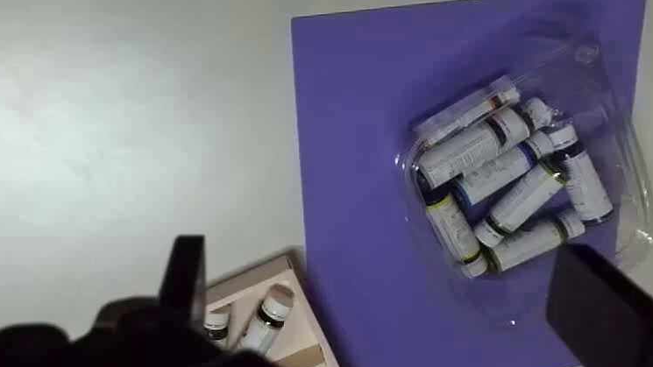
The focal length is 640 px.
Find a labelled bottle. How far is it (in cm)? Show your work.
Location: (473, 146)
Edge pixels: (422, 175), (547, 106)
Apparent size = √((547 − 422)² + (175 − 106)²) = 143 px
Real size ≈ 10.2 cm
Depth = focal length × real size / apparent size = 640 × 10.2 / 143 = 45.7 cm
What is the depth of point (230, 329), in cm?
50.8
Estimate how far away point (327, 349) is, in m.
0.510
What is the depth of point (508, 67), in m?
0.469
